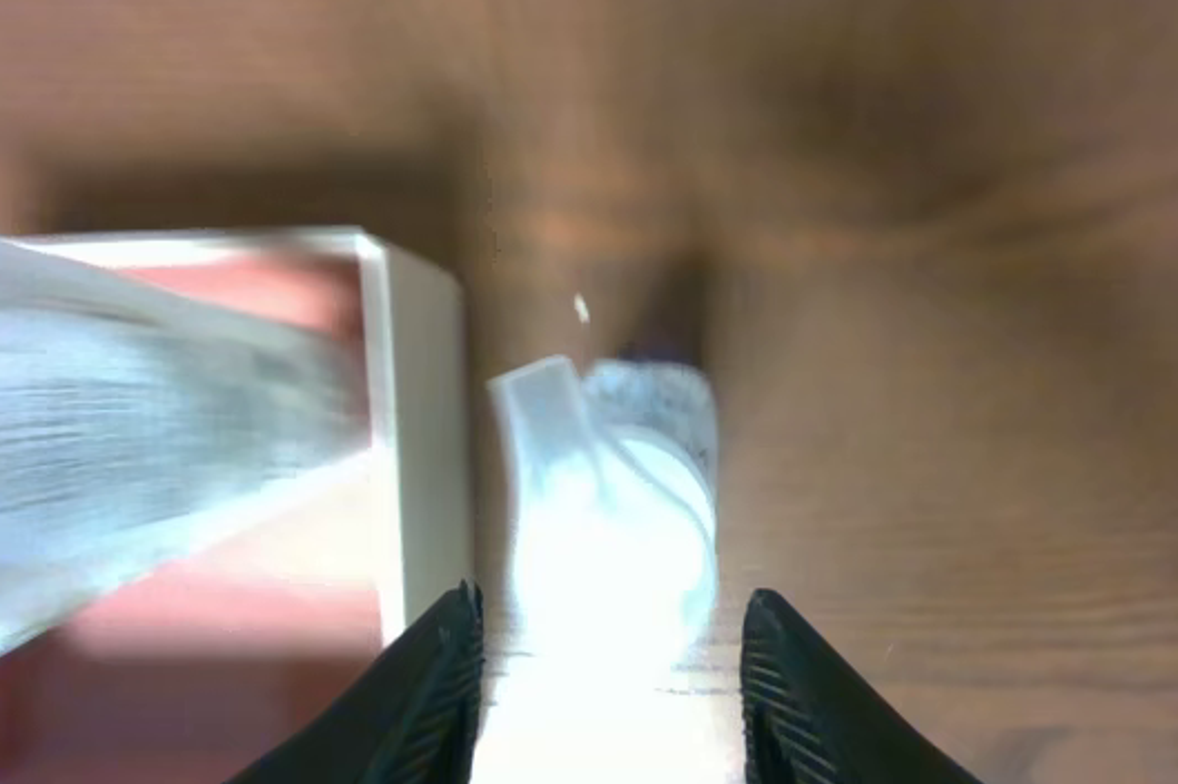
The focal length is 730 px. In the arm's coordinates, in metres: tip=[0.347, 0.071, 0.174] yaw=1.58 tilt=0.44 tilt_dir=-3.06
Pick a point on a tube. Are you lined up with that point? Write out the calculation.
Tube: pixel (105, 408)
Spot straight below the gripper: (630, 475)
Offset right in the picture ~ -0.093 m
Offset up in the picture ~ 0.030 m
Picture right, in the arm's axes = (cos(yaw), sin(yaw)) = (cos(1.58), sin(1.58)) = (-0.009, 1.000)
Picture up, in the arm's axes = (-sin(yaw), cos(yaw)) = (-1.000, -0.009)
Move = offset right * picture right + offset up * picture up = -0.093 * (-0.009, 1.000) + 0.030 * (-1.000, -0.009) = (-0.029, -0.093) m
New position = tip + move = (0.347, 0.071) + (-0.029, -0.093) = (0.318, -0.022) m
Length of the move = sqrt((-0.029)**2 + (-0.093)**2) = 0.097 m
Lined up (within 0.02 m)? 0.097 >= 0.02, so no
